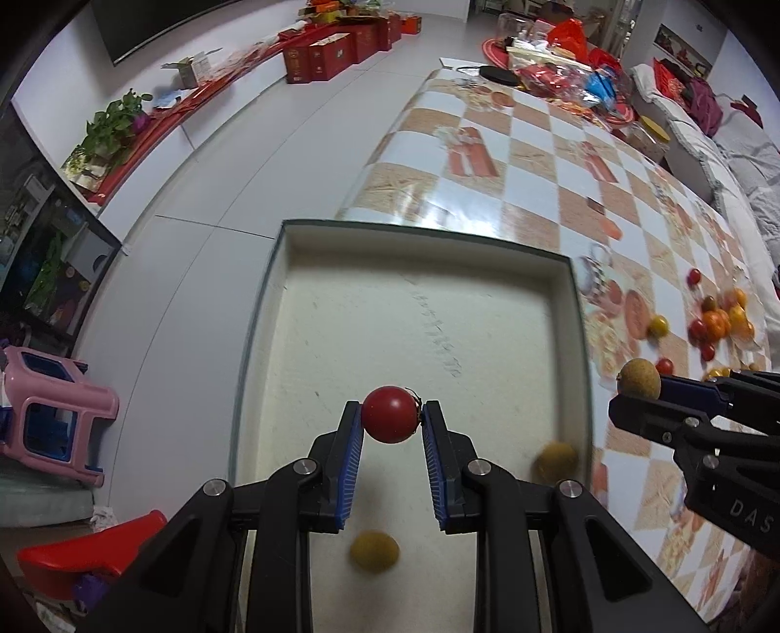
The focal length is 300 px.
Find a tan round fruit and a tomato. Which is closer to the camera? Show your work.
Tan round fruit: at (375, 552), depth: about 13.3 cm
Tomato: at (391, 409), depth: about 10.9 cm
Compare the depths: 10.9 < 13.3
Answer: tomato
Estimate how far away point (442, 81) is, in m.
0.34
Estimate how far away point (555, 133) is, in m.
0.31
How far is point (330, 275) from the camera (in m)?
0.21
